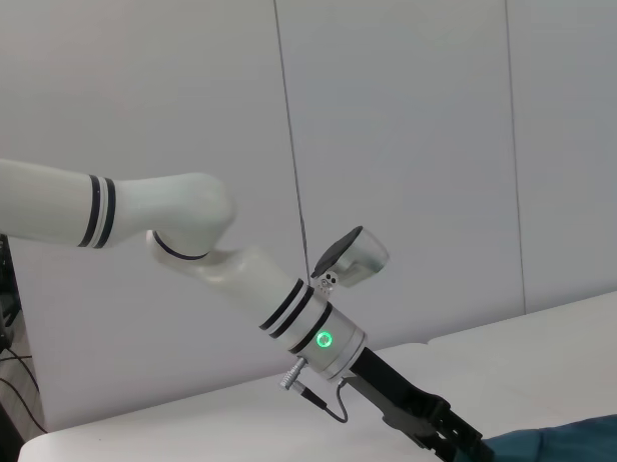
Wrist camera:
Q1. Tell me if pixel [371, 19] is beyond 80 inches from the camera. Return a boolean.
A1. false

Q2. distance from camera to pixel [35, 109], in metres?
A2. From the viewpoint of this photo, pixel [35, 109] is 0.738 metres away.

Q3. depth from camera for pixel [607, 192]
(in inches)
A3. The estimated depth of pixel [607, 192] from the camera is 39.6 inches.

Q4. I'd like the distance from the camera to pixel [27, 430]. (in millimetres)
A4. Pixel [27, 430] is at a depth of 1707 millimetres.

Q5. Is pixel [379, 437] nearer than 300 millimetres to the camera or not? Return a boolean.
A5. false

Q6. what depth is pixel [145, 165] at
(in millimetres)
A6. Pixel [145, 165] is at a depth of 785 millimetres.

